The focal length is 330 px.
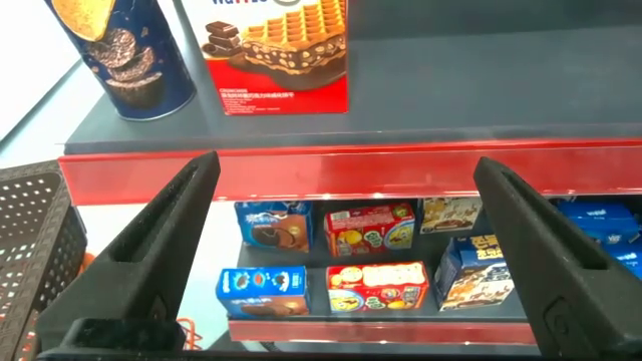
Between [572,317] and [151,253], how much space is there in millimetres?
99

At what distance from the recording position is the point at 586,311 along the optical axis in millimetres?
70

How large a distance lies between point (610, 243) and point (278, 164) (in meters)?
0.50

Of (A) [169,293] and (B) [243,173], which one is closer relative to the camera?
(A) [169,293]

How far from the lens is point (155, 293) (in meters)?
0.08

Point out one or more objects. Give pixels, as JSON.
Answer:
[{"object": "black perforated basket", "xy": [29, 241]}]

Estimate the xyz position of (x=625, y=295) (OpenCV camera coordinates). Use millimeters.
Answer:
(65, 24, 69)

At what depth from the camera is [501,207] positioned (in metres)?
0.10

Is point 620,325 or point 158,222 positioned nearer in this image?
point 620,325

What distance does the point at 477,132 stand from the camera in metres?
0.19

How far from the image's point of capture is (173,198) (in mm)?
97

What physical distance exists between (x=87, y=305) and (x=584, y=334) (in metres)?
0.10

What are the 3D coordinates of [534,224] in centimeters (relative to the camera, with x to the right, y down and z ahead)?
(5.9, 1.1, 8.9)

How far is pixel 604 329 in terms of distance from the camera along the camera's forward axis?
0.07 meters

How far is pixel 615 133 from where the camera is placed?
0.20m

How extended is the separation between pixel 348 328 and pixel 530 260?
0.41 m

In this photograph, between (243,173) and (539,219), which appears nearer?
(539,219)

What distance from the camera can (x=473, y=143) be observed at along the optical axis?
193 mm
